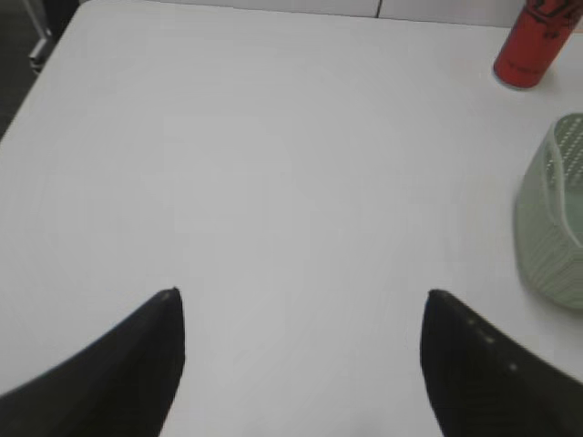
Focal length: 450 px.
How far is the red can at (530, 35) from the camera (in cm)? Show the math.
Real size ~ 5.7 cm
Endpoints: (513, 26), (559, 50)
Size in the image = sqrt((559 - 513)**2 + (50 - 26)**2) = 52 px
Depth = focal length * real size / size in the image = 450 * 5.7 / 52 = 49.3 cm
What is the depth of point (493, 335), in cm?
9.1
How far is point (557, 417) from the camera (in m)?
0.07
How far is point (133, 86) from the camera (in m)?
0.49
